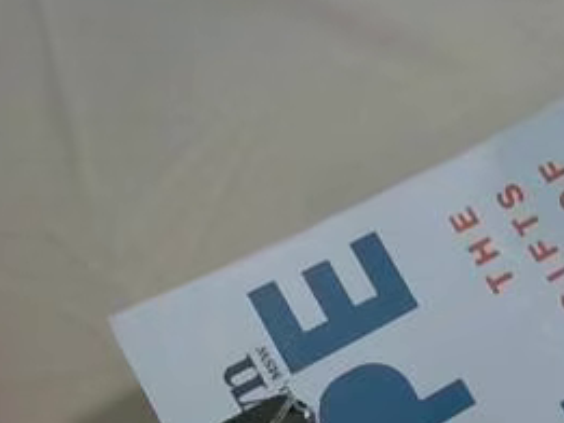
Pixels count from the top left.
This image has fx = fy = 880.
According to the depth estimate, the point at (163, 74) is 387 millimetres from the camera.
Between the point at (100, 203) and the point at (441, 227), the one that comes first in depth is the point at (441, 227).
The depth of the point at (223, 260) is 322 millimetres.
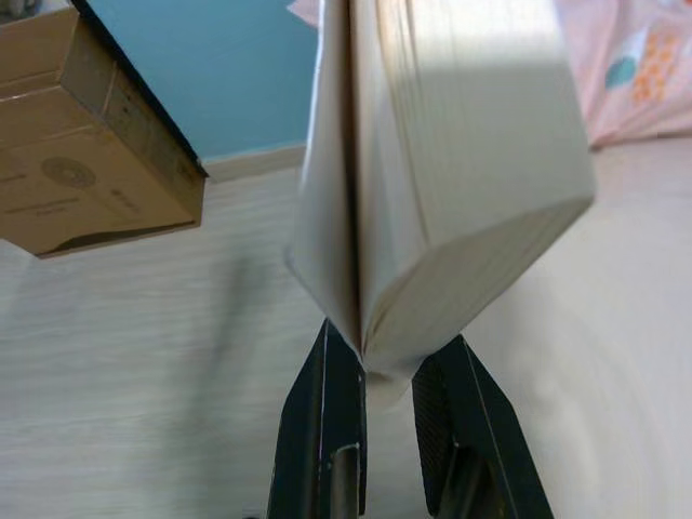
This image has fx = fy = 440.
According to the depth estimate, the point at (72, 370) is 937 millimetres from the camera.
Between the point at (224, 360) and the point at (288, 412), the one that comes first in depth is the point at (288, 412).
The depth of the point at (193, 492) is 791 millimetres.
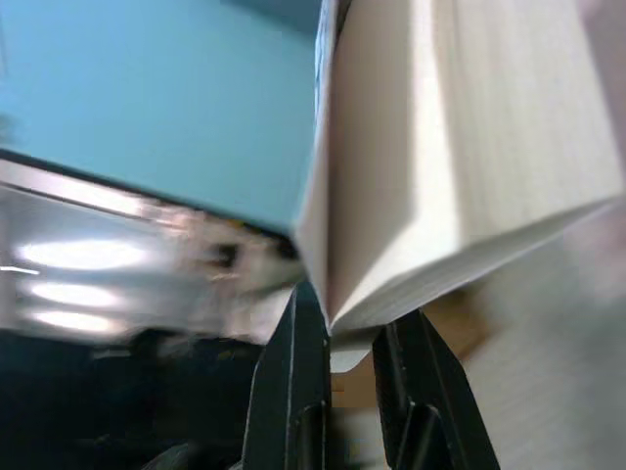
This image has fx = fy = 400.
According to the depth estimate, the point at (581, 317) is 834 millimetres from the camera.
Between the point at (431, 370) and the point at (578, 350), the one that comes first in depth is the point at (431, 370).
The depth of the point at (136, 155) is 798 millimetres.
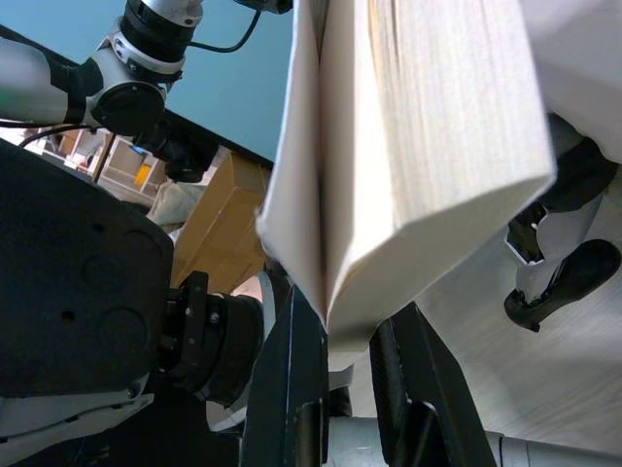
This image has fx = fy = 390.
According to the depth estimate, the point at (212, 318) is 242 millimetres from the camera.
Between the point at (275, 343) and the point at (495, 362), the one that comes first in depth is the point at (275, 343).
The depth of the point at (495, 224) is 50 millimetres.
